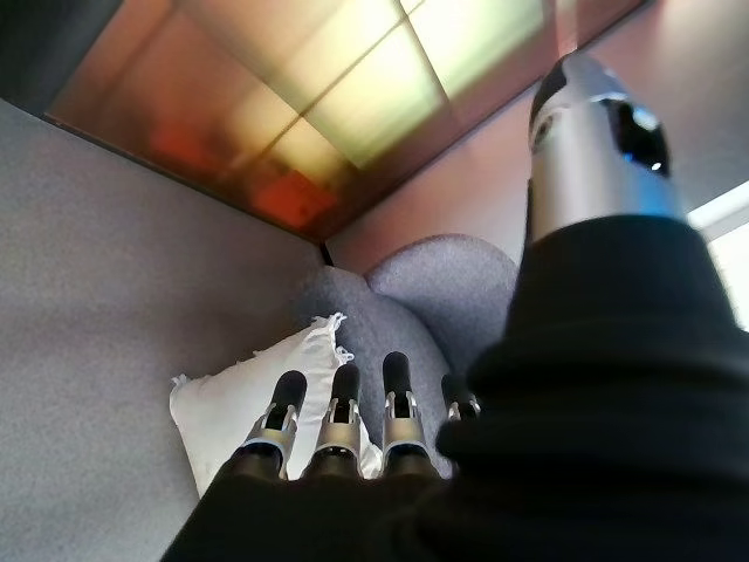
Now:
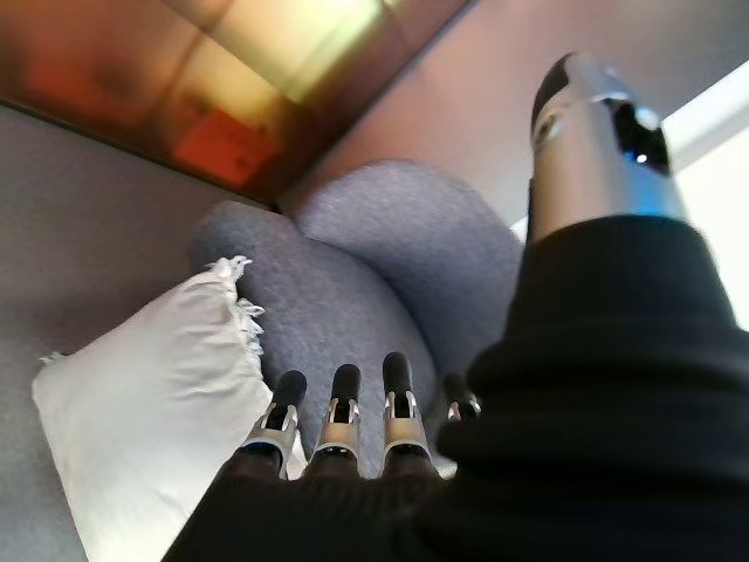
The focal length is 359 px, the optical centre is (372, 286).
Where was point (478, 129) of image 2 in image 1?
[512, 203]
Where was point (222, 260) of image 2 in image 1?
[331, 317]
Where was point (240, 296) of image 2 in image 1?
[338, 344]
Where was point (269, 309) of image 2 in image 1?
[358, 356]
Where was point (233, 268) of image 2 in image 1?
[334, 322]
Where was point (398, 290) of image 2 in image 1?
[436, 337]
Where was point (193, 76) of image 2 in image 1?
[281, 144]
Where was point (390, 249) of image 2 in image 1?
[435, 303]
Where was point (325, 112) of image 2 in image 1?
[380, 175]
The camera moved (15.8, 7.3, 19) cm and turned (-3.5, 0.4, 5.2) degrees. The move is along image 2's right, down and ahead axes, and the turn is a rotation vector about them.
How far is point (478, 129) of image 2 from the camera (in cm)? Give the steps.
Match in image 1: (512, 203)
Lens distortion: small
Corrected for the turn = (512, 203) rotated by (3.5, -0.4, -5.2) degrees = (502, 167)
Shift in y = 167 - 129 = 38 px
Pixels from centre = 167 - 286 = -119 px
Depth = (focal length · move down - pixels from centre · move ahead) / shift = (359 · 7.3 - (-119) · 19) / 38 = (2620.7 - (-2261)) / 38 = 4881.7 / 38 = 128.5 cm
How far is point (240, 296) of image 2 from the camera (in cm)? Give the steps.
Match in image 1: (338, 344)
Lens distortion: small
Corrected for the turn = (338, 344) rotated by (3.5, -0.4, -5.2) degrees = (340, 325)
Shift in x = 340 - 240 = 100 px
Pixels from centre = 340 - 372 = -32 px
Depth = (focal length · move right - pixels from centre · move ahead) / shift = (359 · 15.8 - (-32) · 19) / 100 = (5672.2 - (-608)) / 100 = 6280.2 / 100 = 62.8 cm
